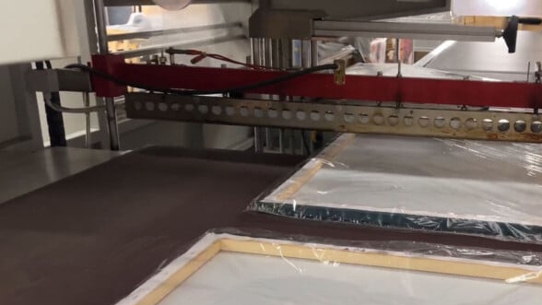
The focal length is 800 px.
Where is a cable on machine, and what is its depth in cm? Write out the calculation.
Pixel: (204, 91)
Edges: (65, 67), (336, 67)
Size in the image = 336 − 65 = 271 px
True size ≈ 55.6 cm
Distance from the camera = focal length × true size ÷ size in the image = 800 × 55.6 ÷ 271 = 164.1 cm
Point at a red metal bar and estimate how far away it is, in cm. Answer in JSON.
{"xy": [386, 87], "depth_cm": 160.3}
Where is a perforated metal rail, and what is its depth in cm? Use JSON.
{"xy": [358, 119], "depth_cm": 160.7}
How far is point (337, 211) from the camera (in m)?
1.380
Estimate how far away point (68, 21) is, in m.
1.121
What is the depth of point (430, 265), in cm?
121.4
